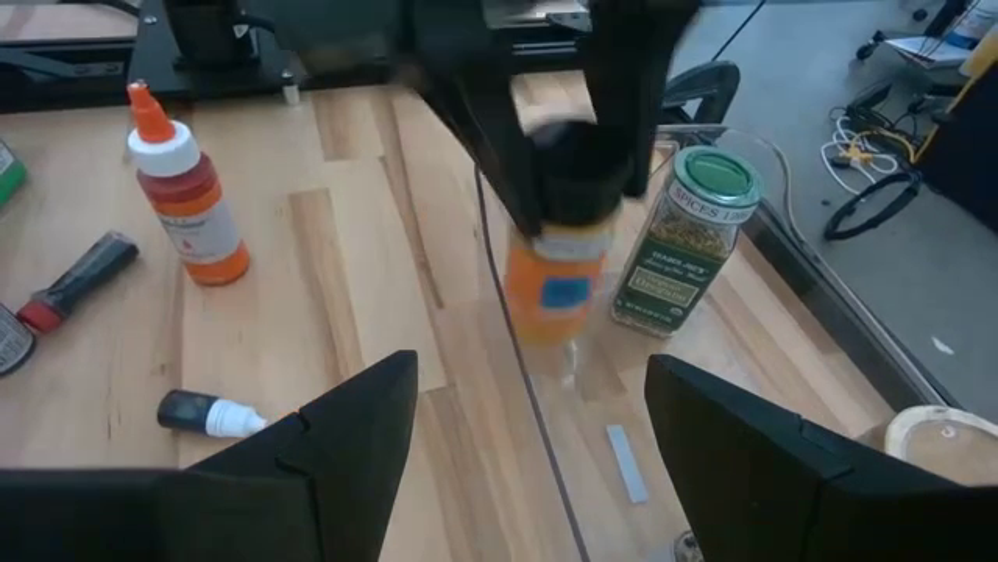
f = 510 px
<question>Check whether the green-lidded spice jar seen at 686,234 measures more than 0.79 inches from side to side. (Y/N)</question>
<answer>Y</answer>
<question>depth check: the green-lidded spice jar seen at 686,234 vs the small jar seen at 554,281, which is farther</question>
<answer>green-lidded spice jar</answer>
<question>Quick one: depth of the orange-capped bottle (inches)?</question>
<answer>10.0</answer>
